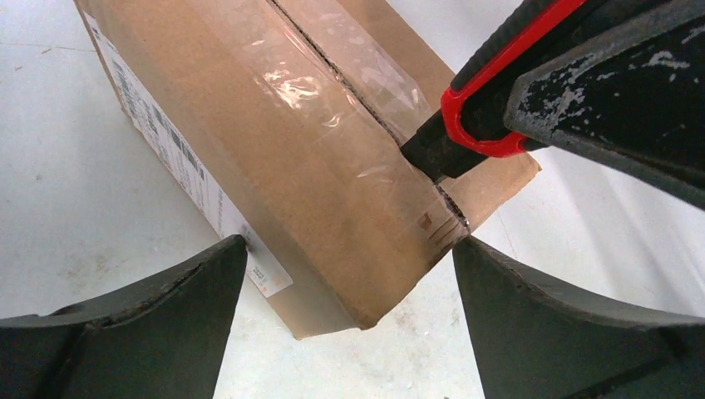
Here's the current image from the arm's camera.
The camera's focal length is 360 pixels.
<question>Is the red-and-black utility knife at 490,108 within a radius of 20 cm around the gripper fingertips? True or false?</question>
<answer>True</answer>
